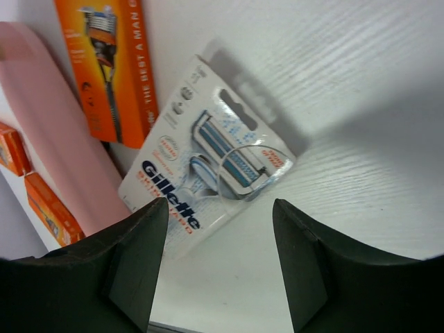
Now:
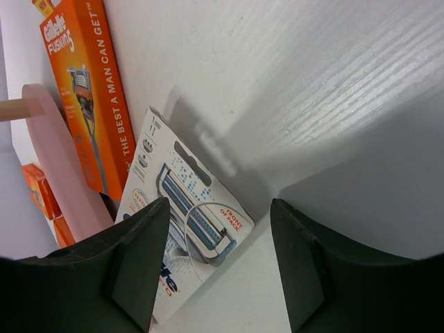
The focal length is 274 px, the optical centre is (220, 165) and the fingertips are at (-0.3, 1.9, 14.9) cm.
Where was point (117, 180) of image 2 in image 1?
[139, 127]
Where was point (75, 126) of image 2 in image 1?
[83, 72]
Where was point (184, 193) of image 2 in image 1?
[224, 137]
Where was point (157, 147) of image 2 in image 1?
[199, 95]
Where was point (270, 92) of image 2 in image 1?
[323, 49]
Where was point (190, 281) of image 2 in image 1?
[216, 217]
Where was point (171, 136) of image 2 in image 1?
[217, 84]
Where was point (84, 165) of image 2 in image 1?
[90, 114]
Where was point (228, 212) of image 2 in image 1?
[271, 152]
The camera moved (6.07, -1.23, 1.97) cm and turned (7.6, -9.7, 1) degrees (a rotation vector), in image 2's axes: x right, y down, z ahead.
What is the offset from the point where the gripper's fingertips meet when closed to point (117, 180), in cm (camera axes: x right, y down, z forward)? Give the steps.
Match in image 1: (139, 127)
Lens distortion: small
Without the rotation = (139, 127) rotated by (-7.6, 9.7, -1) degrees = (188, 165)
Parallax in x = 188 - 117 = 71 px
Pixels from centre = 188 - 220 = -32 px
Depth = (focal length · move right - pixels from centre · move ahead) / parallax = (274 · 6.07 - (-32) · 1.97) / 71 = (1663.18 - (-63.04)) / 71 = 1726.22 / 71 = 24.3 cm
Right of the camera = (x - centre x) · depth / focal length = (117 - 220) · 24.3 / 274 = -9.1 cm
Down from the camera = (y - centre y) · depth / focal length = (180 - 165) · 24.3 / 274 = 1.3 cm
Offset = (right, down, depth) - fingertips = (-9.1, 1.3, 24.3) - (-0.3, 1.9, 14.9) = (-8.8, -0.6, 9.4) cm
If I closed now, would that point be between the fingertips? no
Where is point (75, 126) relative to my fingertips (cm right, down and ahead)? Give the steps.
Match in image 1: (83, 72)
Lens distortion: small
Without the rotation = (83, 72) rotated by (-7.6, 9.7, -1) degrees = (139, 117)
Parallax in x = 139 - 75 = 64 px
Pixels from centre = 139 - 220 = -81 px
Depth = (focal length · move right - pixels from centre · move ahead) / parallax = (274 · 6.07 - (-81) · 1.97) / 64 = (1663.18 - (-159.57)) / 64 = 1822.75 / 64 = 28.5 cm
Right of the camera ≈ -15.3 cm
Down from the camera ≈ -4.1 cm
Offset = (right, down, depth) - fingertips = (-15.3, -4.1, 28.5) - (-0.3, 1.9, 14.9) = (-15.0, -6.0, 13.6) cm
If I closed now, would that point be between the fingertips? no
